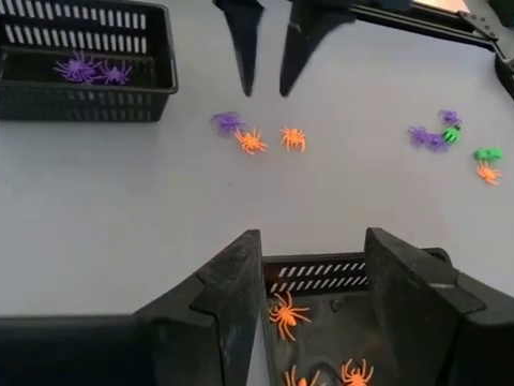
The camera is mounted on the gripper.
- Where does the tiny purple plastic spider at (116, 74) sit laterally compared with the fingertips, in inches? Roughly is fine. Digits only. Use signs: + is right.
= -6
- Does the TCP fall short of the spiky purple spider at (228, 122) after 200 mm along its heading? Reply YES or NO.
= YES
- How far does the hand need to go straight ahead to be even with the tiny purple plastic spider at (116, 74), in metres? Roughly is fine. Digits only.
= 0.24
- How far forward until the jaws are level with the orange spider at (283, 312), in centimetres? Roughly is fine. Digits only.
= 11
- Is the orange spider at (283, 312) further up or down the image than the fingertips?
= down
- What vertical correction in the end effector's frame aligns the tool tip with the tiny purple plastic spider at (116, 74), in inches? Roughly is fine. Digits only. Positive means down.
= -2
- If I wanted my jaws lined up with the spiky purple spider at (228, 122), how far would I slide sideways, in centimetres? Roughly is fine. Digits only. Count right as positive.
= -6
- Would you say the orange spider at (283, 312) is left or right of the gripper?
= left
